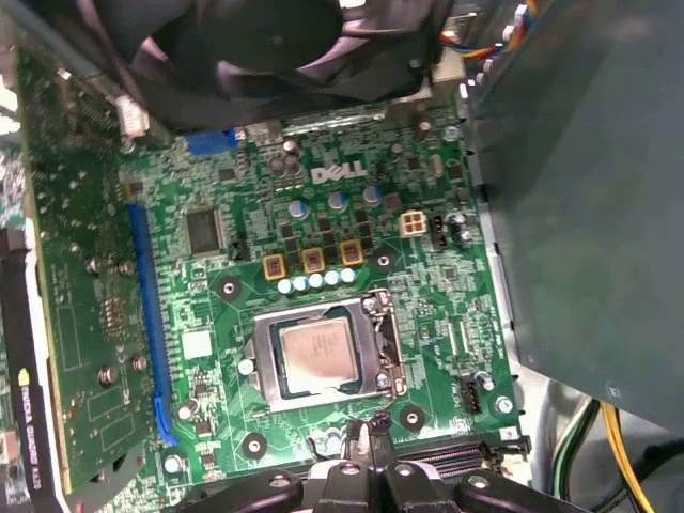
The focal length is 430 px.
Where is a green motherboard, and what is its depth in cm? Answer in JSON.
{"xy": [312, 291], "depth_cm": 20.3}
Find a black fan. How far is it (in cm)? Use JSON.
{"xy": [359, 58], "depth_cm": 14.6}
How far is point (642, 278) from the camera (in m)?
0.112
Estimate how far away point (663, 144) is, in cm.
9.8
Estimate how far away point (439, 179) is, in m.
0.207
